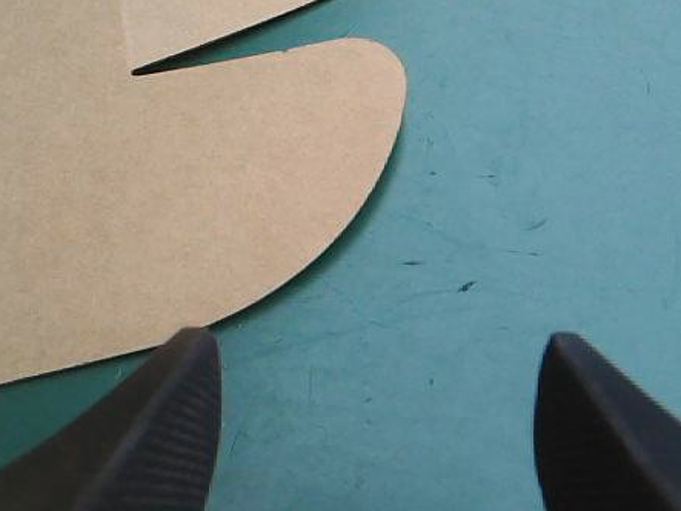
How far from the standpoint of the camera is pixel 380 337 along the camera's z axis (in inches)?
9.18

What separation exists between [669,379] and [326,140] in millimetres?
131

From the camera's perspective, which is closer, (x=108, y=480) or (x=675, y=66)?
(x=108, y=480)

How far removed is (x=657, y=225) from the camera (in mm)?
247

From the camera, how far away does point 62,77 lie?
270mm

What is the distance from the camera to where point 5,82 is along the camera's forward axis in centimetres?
27.0

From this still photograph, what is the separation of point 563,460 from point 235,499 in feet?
0.420

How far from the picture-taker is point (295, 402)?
0.226 metres

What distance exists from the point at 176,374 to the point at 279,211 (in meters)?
0.147

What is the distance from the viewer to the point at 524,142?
26.1cm

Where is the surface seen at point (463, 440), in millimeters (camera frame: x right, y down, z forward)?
(35, 52, 221)

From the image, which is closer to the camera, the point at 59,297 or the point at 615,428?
the point at 615,428

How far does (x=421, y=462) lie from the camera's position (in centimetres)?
21.9

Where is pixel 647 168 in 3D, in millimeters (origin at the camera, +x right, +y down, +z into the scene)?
(105, -30, 256)

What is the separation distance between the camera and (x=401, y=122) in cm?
26.5

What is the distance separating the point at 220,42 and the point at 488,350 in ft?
0.488

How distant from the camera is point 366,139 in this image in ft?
0.847

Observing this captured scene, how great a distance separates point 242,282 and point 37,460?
0.506ft

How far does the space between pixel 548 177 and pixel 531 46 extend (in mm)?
57

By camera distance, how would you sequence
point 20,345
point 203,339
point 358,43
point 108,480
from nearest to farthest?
point 108,480 → point 203,339 → point 20,345 → point 358,43

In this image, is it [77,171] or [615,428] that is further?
[77,171]

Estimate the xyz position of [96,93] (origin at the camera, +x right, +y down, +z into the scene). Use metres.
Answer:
(-0.086, -0.057, 0.267)

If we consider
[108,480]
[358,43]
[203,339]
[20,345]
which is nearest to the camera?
[108,480]
